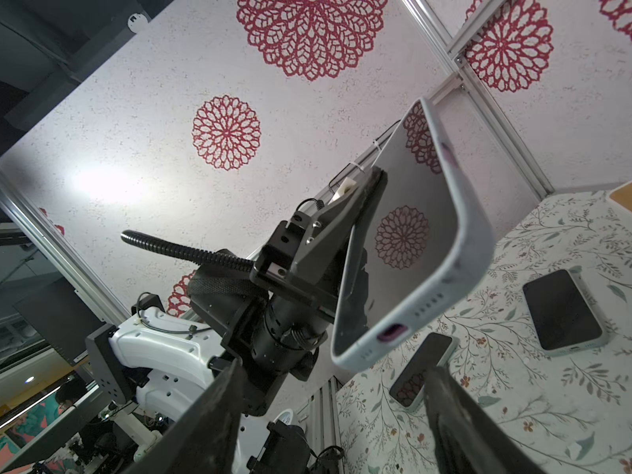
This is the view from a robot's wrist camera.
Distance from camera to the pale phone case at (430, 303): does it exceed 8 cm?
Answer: No
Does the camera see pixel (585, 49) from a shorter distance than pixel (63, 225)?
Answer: Yes
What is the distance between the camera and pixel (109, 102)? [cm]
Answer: 67.6 cm
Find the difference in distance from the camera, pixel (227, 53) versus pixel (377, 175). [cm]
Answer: 51.0 cm
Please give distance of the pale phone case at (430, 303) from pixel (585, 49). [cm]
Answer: 64.7 cm
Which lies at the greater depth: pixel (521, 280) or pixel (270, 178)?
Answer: Pixel (270, 178)
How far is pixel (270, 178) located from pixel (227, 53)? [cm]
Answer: 30.0 cm
